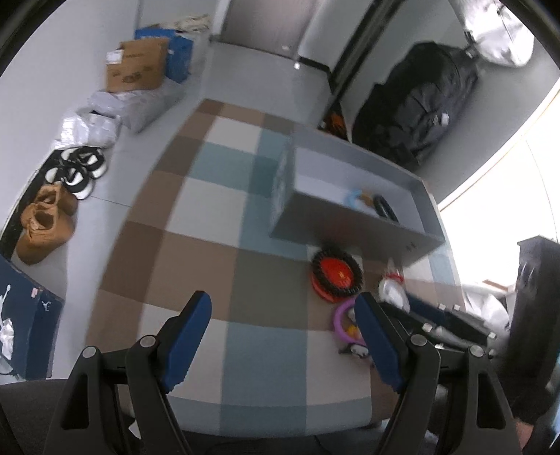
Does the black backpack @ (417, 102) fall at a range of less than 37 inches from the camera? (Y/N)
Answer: Y
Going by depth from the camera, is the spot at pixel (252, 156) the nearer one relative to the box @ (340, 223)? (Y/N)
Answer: N
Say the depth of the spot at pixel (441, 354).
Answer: 2.3 inches
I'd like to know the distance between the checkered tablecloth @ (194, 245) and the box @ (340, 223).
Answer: 4.7 inches
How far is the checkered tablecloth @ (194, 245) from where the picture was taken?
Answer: 6.8 inches
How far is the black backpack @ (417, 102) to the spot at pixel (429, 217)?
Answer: 13.9 inches
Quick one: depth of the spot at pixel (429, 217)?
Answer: 8.8 inches
